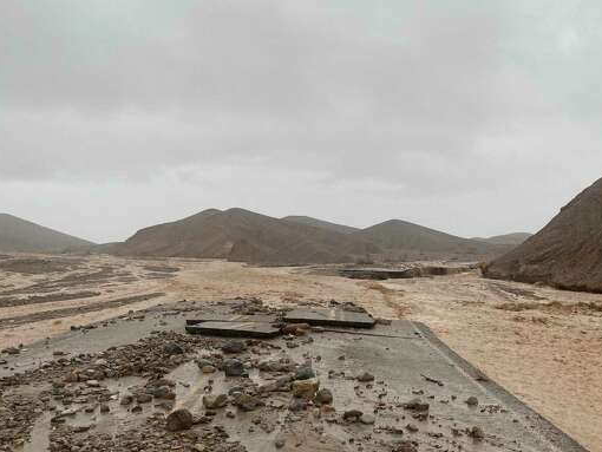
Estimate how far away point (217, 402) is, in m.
5.809
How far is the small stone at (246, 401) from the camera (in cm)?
584.0
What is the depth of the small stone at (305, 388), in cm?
634.4
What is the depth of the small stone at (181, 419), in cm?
509.8
